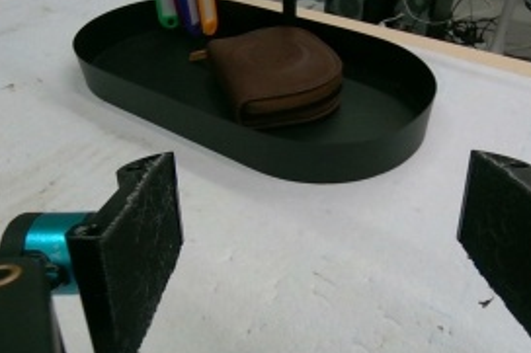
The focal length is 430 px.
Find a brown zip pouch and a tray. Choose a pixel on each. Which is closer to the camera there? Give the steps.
Brown zip pouch: at (276, 67), depth ≈ 29.8 cm
Tray: at (346, 149), depth ≈ 23.5 cm
Compare the depths: 23.5 < 29.8
Answer: tray
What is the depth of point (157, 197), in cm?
9.2
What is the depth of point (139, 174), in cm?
9.0
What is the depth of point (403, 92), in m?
0.32
